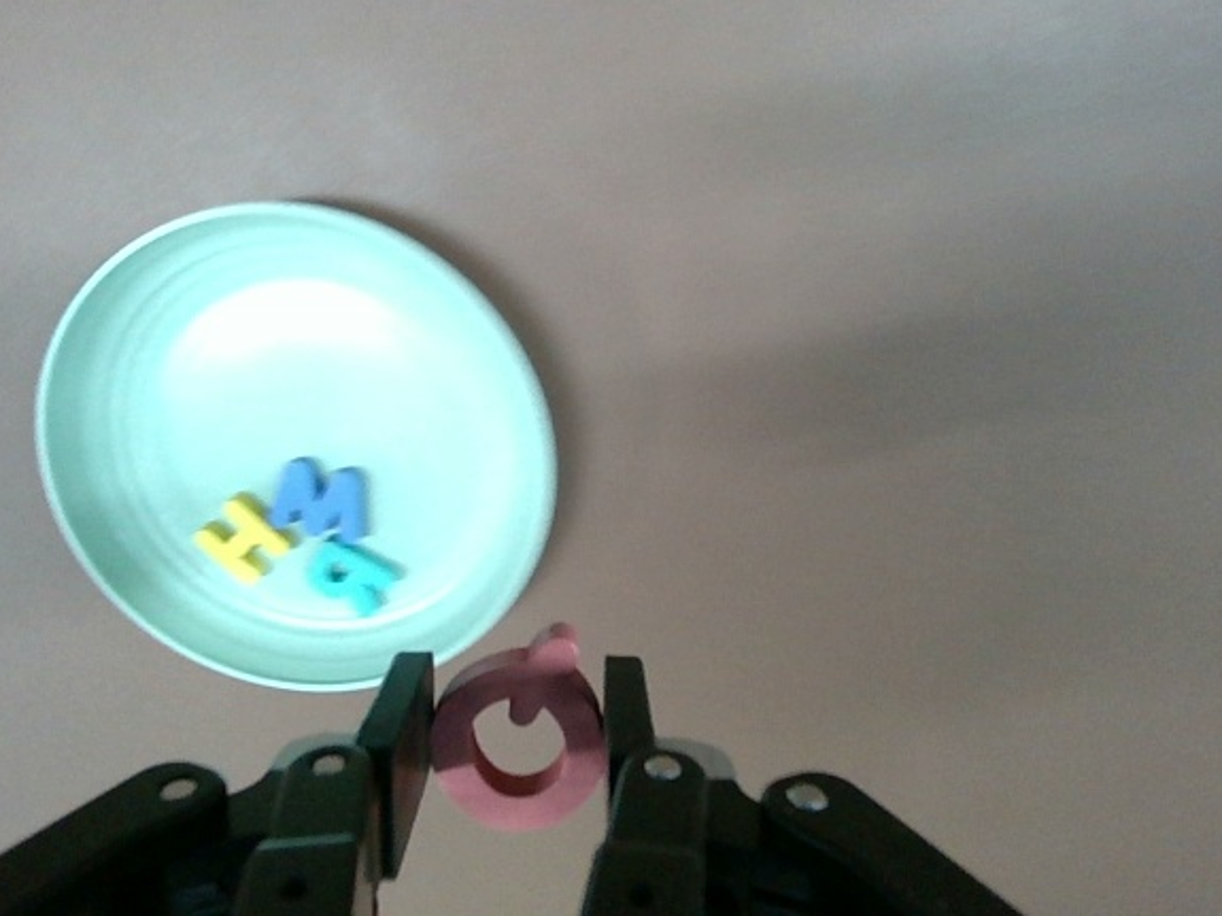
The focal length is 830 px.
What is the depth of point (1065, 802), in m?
0.38
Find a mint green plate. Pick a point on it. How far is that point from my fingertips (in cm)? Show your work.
Where the fingertips would meet: pixel (516, 726), depth ≈ 16.4 cm
Mint green plate: pixel (256, 336), depth ≈ 32.4 cm
Forward = object depth - fingertip depth = 32.4 - 16.4 = 16.0 cm
Right of the fingertips ≈ -11.3 cm
Down from the fingertips ≈ -9.3 cm
Total distance = sqrt(forward^2 + right^2 + down^2) = sqrt(16.0^2 + (-11.3)^2 + (-9.3)^2) = 21.7 cm
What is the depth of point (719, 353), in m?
0.32
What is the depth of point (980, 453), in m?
0.33
